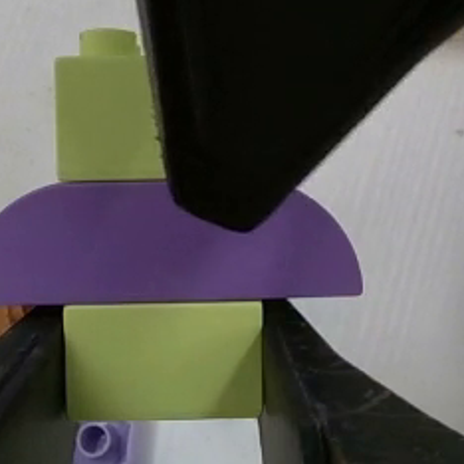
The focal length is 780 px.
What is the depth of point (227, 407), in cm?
12.4
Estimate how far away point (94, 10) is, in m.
0.376
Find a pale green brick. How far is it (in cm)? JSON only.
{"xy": [143, 361], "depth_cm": 12.2}
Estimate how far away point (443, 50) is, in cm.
34.7
